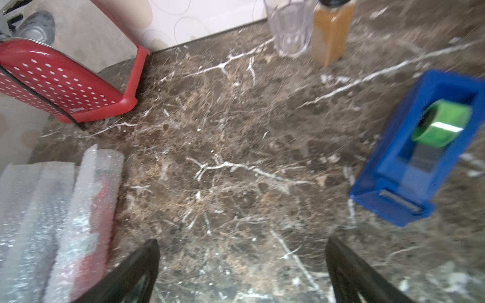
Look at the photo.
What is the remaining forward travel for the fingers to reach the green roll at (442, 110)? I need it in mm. I'd say 100 millimeters.
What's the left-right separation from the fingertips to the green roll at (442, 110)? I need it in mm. 191 millimeters right or so.
